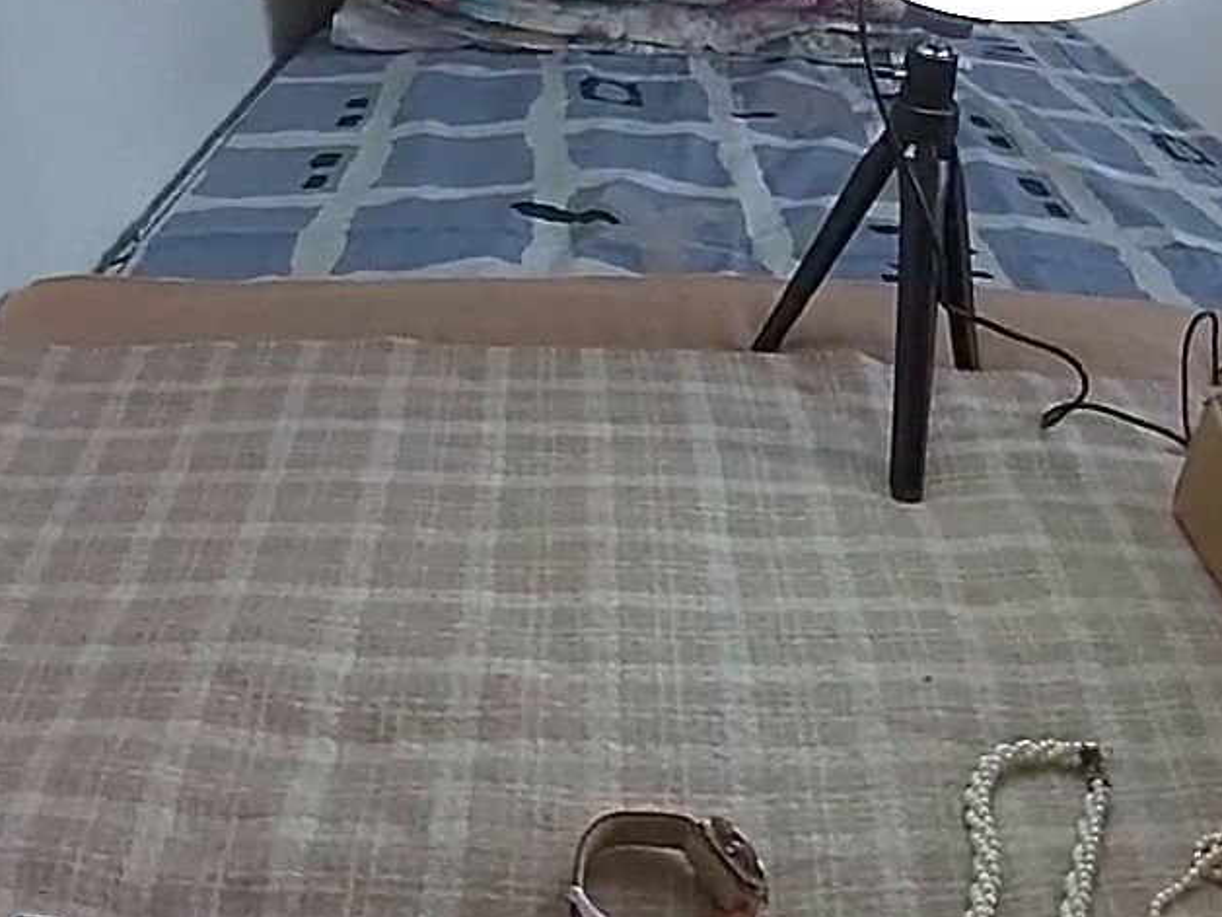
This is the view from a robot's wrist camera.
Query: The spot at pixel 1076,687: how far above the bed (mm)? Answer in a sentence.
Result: It's 0mm up.
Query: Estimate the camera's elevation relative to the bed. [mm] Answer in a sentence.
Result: It's 303mm up.
